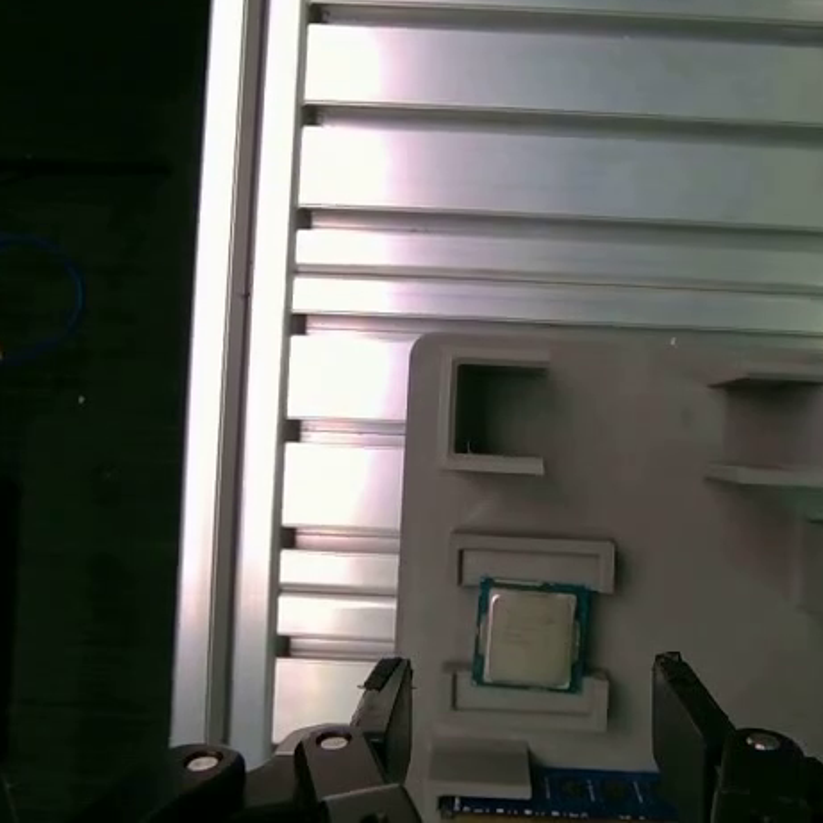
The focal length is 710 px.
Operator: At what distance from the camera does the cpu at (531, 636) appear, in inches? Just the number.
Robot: 9.4
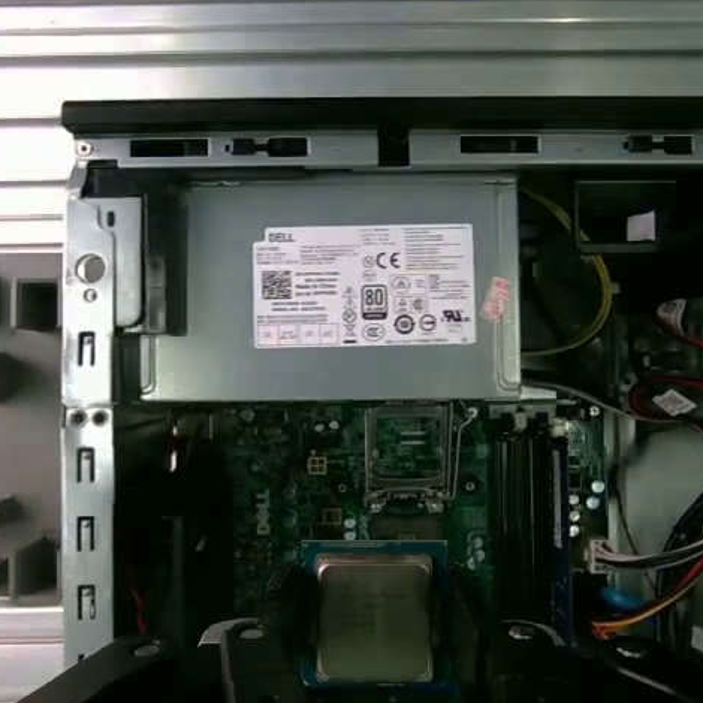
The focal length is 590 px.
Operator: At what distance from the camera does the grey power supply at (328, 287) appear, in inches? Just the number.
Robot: 8.2
